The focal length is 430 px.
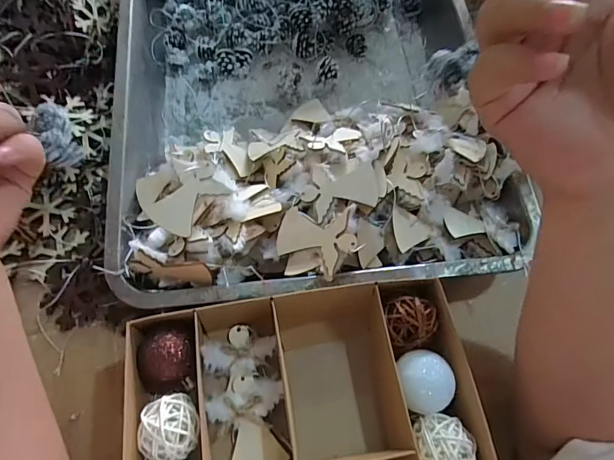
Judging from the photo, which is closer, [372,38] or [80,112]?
[80,112]

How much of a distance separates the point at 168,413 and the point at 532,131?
24.7cm

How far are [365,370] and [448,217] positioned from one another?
5.70 inches

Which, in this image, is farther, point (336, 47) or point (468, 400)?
point (336, 47)

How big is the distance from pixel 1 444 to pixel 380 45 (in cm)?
47.7

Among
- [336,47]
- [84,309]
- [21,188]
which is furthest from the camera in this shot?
[336,47]

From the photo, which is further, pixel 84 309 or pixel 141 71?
pixel 141 71

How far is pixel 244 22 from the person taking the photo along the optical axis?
1.493 ft

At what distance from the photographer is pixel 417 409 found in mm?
274

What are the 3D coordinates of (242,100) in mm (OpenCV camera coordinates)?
(-67, -135, 447)

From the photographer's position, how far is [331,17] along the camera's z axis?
459 millimetres

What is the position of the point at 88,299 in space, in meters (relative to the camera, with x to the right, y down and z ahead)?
(-0.180, 0.057, 0.348)

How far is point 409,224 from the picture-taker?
352 mm

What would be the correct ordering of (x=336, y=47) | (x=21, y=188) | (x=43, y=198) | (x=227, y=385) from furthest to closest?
(x=336, y=47) → (x=43, y=198) → (x=227, y=385) → (x=21, y=188)

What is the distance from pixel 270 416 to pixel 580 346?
188 mm

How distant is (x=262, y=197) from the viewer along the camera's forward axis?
1.167ft

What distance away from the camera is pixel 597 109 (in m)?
0.180

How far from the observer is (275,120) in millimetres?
435

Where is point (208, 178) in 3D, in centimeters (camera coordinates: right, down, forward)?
(-7.6, -4.0, 32.8)

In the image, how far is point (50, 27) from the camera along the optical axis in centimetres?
41.2

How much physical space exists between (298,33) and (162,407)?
379 millimetres

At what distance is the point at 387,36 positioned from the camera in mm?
485

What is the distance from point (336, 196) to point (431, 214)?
83mm
